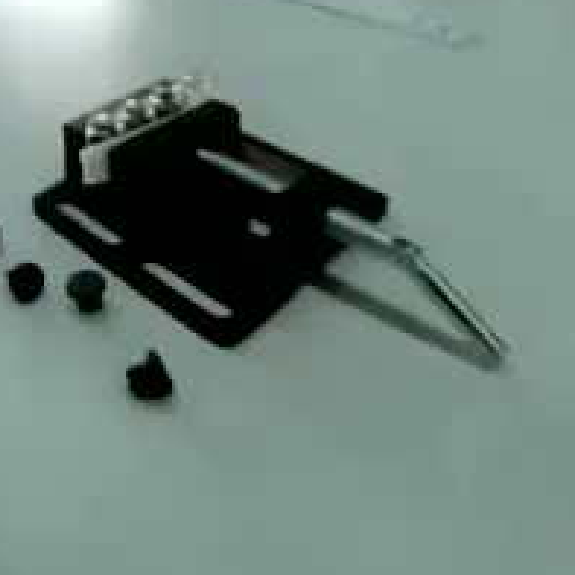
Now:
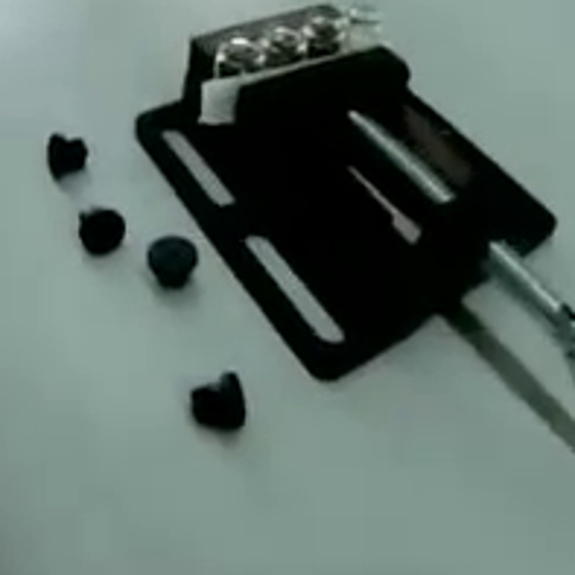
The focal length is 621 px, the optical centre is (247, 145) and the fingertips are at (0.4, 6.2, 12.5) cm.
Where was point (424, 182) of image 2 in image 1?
[269, 185]
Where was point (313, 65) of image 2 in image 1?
[162, 123]
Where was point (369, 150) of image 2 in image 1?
[219, 174]
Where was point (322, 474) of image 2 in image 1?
[244, 412]
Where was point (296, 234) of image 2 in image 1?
[178, 253]
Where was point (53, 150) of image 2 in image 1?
out of view
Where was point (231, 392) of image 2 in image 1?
[156, 367]
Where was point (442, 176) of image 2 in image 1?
[282, 179]
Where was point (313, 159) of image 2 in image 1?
[178, 194]
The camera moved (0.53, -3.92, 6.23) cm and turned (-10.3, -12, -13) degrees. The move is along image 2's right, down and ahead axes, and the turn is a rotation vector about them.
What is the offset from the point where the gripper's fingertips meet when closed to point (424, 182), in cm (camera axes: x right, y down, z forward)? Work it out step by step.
Match in image 1: (269, 185)
Lens distortion: small
With the camera's turn undone = (269, 185) rotated by (10.3, 12, 13) degrees = (405, 92)
Parallax in y = 92 - 182 = -90 px
Pixels from centre = 92 - 145 = -53 px
Depth = (focal length * move down - pixels from centre * move ahead) / parallax = (621 * (-3.92) - (-53) * 6.23) / (-90) = (-2434.32 - (-330.19)) / (-90) = -2104.13 / (-90) = 23.4 cm
Right of the camera ~ 6.9 cm
Down from the camera ~ 1.4 cm
Offset = (right, down, depth) - fingertips = (6.9, 1.4, 23.4) - (0.4, 6.2, 12.5) = (6.5, -4.8, 10.9) cm
Would closing now pinch that exact spot? no
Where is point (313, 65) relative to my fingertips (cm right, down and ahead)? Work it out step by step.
Match in image 1: (162, 123)
Lens distortion: small
With the camera's turn undone = (162, 123) rotated by (10.3, 12, 13) degrees = (312, 6)
Parallax in y = 6 - 65 = -59 px
Pixels from centre = 6 - 145 = -139 px
Depth = (focal length * move down - pixels from centre * move ahead) / parallax = (621 * (-3.92) - (-139) * 6.23) / (-59) = (-2434.32 - (-865.97)) / (-59) = -1568.35 / (-59) = 26.6 cm
Right of the camera = (x - centre x) * depth / focal length = (313 - 247) * 26.6 / 621 = 2.8 cm
Down from the camera = (y - centre y) * depth / focal length = (65 - 145) * 26.6 / 621 = -3.4 cm
Offset = (right, down, depth) - fingertips = (2.8, -3.4, 26.6) - (0.4, 6.2, 12.5) = (2.4, -9.6, 14.1) cm
Would closing now pinch that exact spot? no
